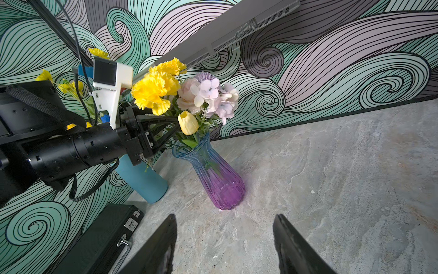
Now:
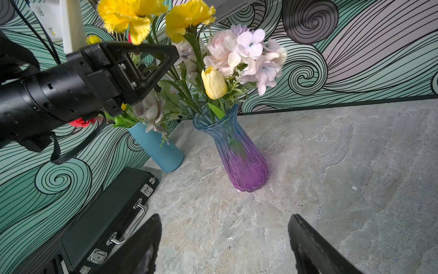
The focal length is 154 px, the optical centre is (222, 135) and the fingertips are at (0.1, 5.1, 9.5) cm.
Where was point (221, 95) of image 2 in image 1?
[194, 132]
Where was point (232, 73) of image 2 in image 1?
[199, 111]
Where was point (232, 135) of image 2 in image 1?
[207, 159]
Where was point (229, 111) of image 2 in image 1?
[202, 139]
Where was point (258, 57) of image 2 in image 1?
[216, 99]
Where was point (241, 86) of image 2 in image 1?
[208, 119]
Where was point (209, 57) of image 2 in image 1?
[180, 99]
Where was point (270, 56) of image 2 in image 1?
[225, 96]
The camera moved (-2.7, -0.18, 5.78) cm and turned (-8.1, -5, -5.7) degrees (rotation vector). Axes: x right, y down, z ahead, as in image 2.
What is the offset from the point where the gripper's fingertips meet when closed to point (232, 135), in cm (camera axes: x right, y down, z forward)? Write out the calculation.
Match in image 1: (207, 159)
Lens distortion: small, but non-square pixels can throw off triangulation
Estimated depth ≈ 31.5 cm
Right of the camera = (x - centre x) · depth / focal length = (232 - 222) · 31.5 / 154 = 2.0 cm
Down from the camera = (y - centre y) · depth / focal length = (135 - 135) · 31.5 / 154 = 0.0 cm
From the fingertips = (right, down, depth) - fingertips = (2.0, 0.0, 31.5) - (0.1, 5.1, 9.5) = (1.9, -5.1, 22.0) cm
Between the fingers? no
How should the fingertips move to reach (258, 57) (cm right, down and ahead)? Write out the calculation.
Match in image 1: (216, 99)
Lens distortion: small
Without the rotation = (216, 99) rotated by (8.1, 5, 5.7) degrees = (234, 75)
Parallax in x = 234 - 258 = -24 px
Pixels from centre = 234 - 222 = 12 px
Depth = (focal length · move right - pixels from centre · move ahead) / parallax = (154 · (-2.7) - 12 · 5.78) / (-24) = (-415.8 - 69.36) / (-24) = -485.16 / (-24) = 20.2 cm
Right of the camera ≈ 4.7 cm
Down from the camera ≈ -9.5 cm
From the fingertips = (right, down, depth) - fingertips = (4.7, -9.5, 20.2) - (0.1, 5.1, 9.5) = (4.6, -14.6, 10.7) cm
Between the fingers? no
